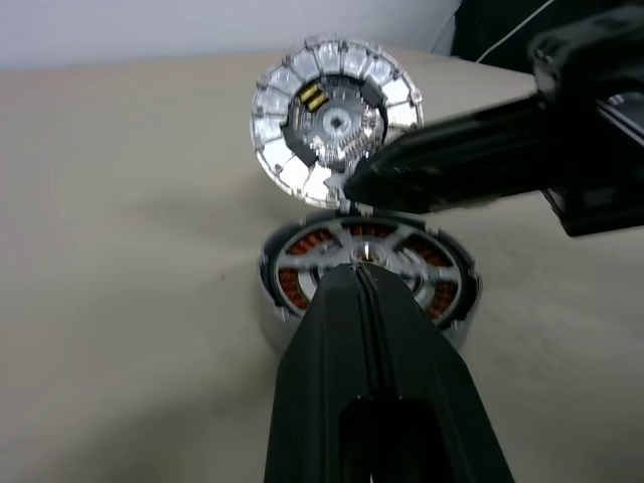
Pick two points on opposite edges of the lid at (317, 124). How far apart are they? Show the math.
Physical size ≈ 8.2 cm
Edges: (268, 174), (387, 54)
Size in pixels = √((387 - 268)² + (174 - 54)²) = 169 px
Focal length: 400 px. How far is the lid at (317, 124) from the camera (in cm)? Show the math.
Depth = focal length × physical size / size in pixels = 400 × 8.2 / 169 = 19.4 cm
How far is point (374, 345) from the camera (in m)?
0.066
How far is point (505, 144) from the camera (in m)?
0.133
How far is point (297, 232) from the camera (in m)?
0.182
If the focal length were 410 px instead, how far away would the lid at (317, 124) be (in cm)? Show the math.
Depth = focal length × physical size / size in pixels = 410 × 8.2 / 169 = 19.9 cm
